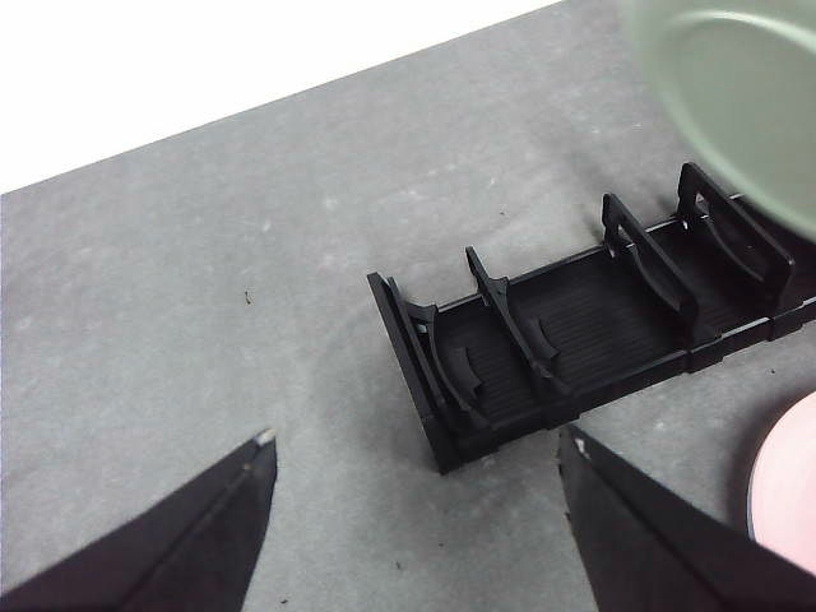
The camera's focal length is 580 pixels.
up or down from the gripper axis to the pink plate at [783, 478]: Down.
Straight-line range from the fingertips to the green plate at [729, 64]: 20.5 cm.
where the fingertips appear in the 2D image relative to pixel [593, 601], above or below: Above.
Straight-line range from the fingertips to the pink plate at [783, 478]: 31.9 cm.
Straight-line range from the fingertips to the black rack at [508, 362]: 30.4 cm.
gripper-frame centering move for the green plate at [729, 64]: Right: 12.2 cm, then up: 8.0 cm.
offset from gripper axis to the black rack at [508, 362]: Right: 6.5 cm, then down: 11.4 cm.
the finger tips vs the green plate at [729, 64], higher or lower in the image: Lower.
